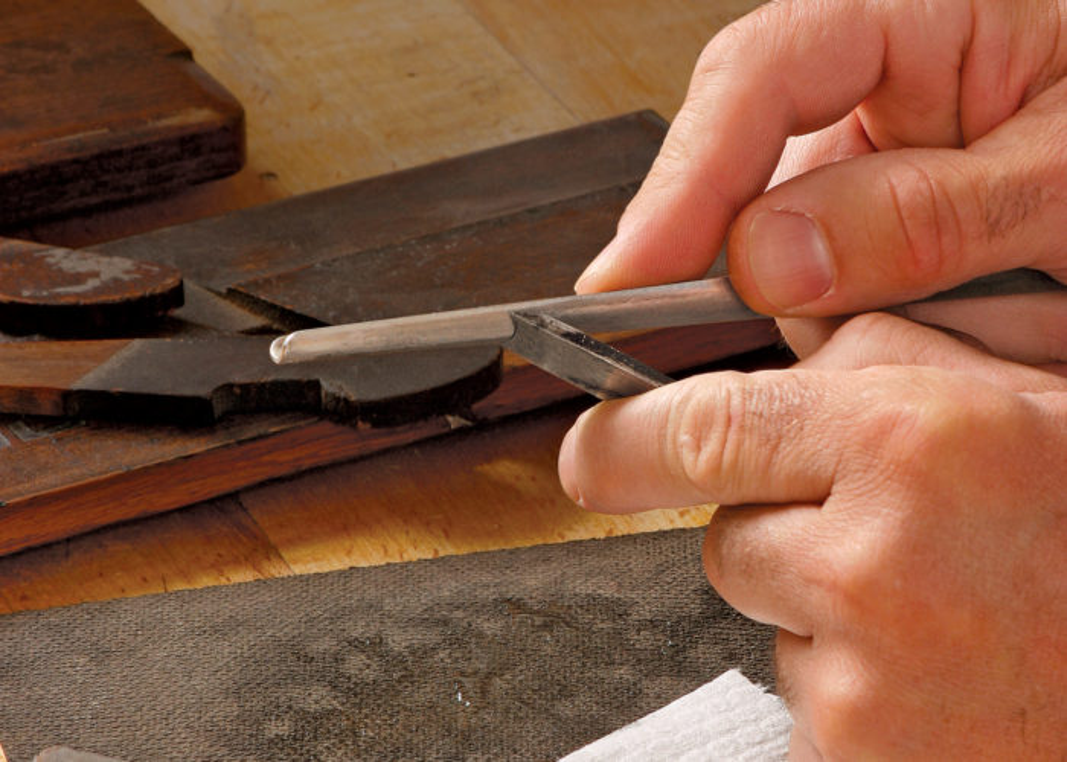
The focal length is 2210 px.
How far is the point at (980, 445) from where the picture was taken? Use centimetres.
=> 33.4
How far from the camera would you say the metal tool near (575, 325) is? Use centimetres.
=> 34.6
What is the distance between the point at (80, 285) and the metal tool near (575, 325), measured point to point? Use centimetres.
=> 16.5
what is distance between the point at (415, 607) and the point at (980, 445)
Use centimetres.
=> 12.8
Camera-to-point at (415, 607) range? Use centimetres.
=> 41.9
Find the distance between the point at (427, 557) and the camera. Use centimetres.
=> 44.4
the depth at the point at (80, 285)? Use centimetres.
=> 47.4
